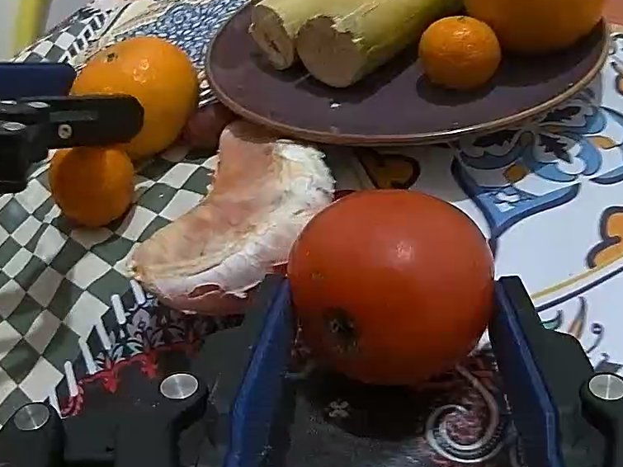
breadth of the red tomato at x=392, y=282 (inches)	1.8
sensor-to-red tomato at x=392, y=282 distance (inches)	4.0
